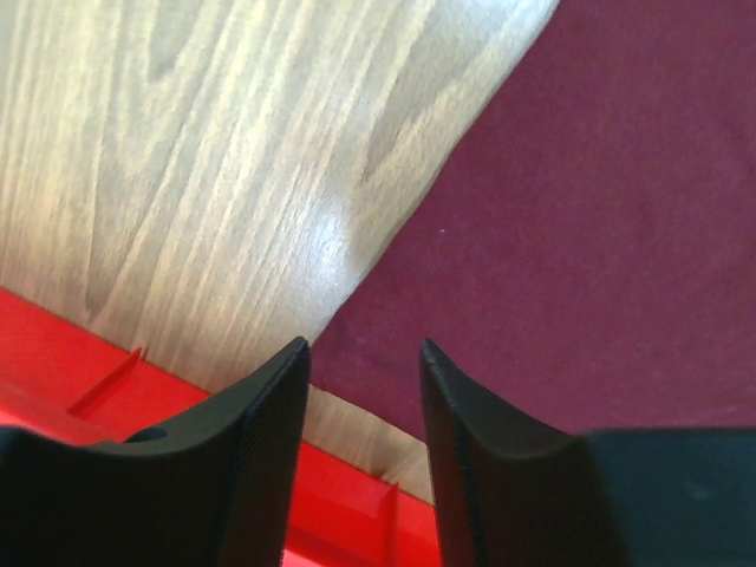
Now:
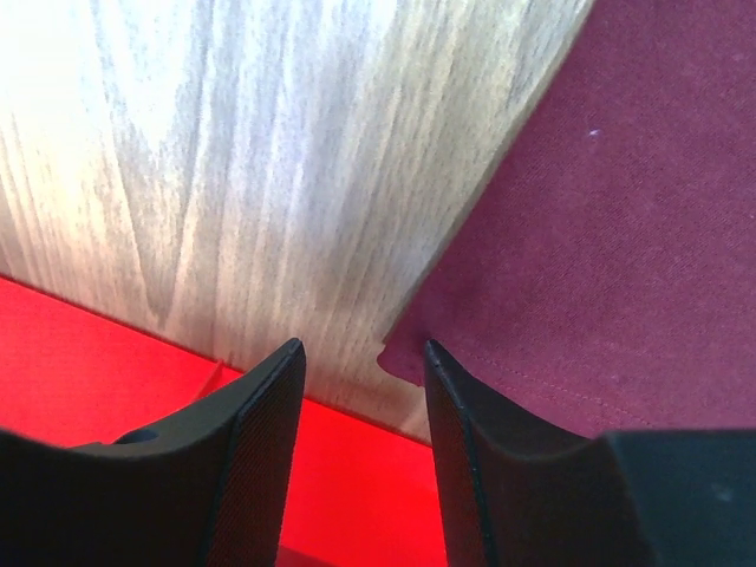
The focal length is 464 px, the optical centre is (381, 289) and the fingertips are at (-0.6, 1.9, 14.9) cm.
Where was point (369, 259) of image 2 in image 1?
[268, 274]
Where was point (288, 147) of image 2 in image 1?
[225, 190]
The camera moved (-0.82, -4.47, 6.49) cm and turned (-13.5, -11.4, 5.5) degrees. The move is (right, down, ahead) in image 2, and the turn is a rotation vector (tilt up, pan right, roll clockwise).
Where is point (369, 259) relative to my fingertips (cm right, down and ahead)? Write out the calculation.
Match in image 1: (268, 274)
Lens distortion: small
Corrected for the turn = (268, 274) rotated by (13.5, 11.4, -5.5) degrees = (354, 170)
Disparity in y = 170 - 259 = -89 px
Pixels from centre = 170 - 289 = -119 px
Depth = (focal length * move down - pixels from centre * move ahead) / disparity = (464 * (-4.47) - (-119) * 6.49) / (-89) = (-2074.08 - (-772.31)) / (-89) = -1301.77 / (-89) = 14.6 cm
Right of the camera = (x - centre x) * depth / focal length = (369 - 381) * 14.6 / 464 = -0.4 cm
Down from the camera = (y - centre y) * depth / focal length = (259 - 289) * 14.6 / 464 = -0.9 cm
From the fingertips = (right, down, depth) - fingertips = (-0.4, -0.9, 14.6) - (-0.6, 1.9, 14.9) = (0.2, -2.8, -0.3) cm
Is that point where the fingertips would close? no
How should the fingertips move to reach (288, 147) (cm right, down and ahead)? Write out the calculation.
Match in image 1: (225, 190)
Lens distortion: small
Corrected for the turn = (225, 190) rotated by (13.5, 11.4, -5.5) degrees = (301, 87)
Disparity in y = 87 - 147 = -60 px
Pixels from centre = 87 - 289 = -202 px
Depth = (focal length * move down - pixels from centre * move ahead) / disparity = (464 * (-4.47) - (-202) * 6.49) / (-60) = (-2074.08 - (-1310.98)) / (-60) = -763.1 / (-60) = 12.7 cm
Right of the camera = (x - centre x) * depth / focal length = (288 - 381) * 12.7 / 464 = -2.5 cm
Down from the camera = (y - centre y) * depth / focal length = (147 - 289) * 12.7 / 464 = -3.9 cm
From the fingertips = (right, down, depth) - fingertips = (-2.5, -3.9, 12.7) - (-0.6, 1.9, 14.9) = (-1.9, -5.8, -2.2) cm
Is that point where the fingertips would close? no
